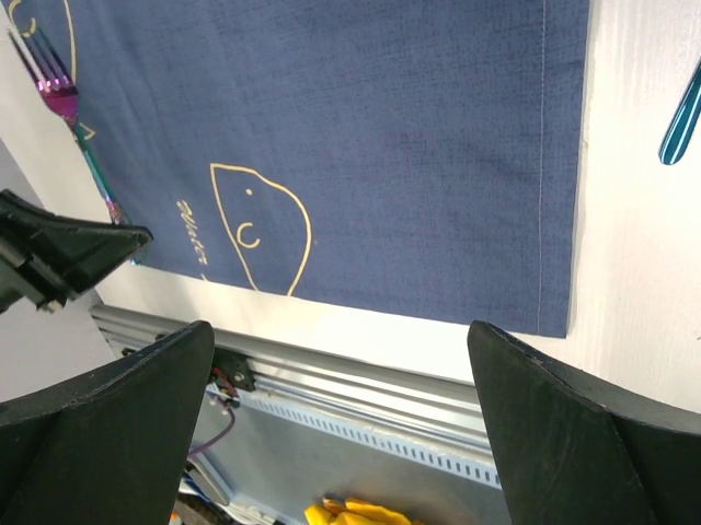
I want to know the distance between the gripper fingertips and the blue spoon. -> about 217 mm
